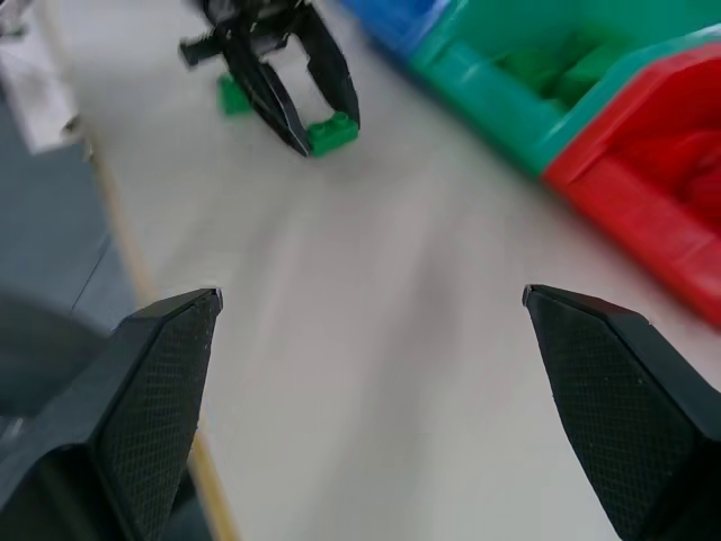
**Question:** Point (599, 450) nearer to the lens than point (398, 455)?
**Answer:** Yes

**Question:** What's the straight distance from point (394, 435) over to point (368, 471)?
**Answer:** 17 millimetres

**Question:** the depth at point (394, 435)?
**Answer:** 173 millimetres

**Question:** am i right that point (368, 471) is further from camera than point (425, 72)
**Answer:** No

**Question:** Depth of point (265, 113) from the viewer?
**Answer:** 250 millimetres

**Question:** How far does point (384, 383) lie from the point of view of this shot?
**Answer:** 186 millimetres

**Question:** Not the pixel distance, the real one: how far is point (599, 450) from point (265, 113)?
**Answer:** 231 millimetres

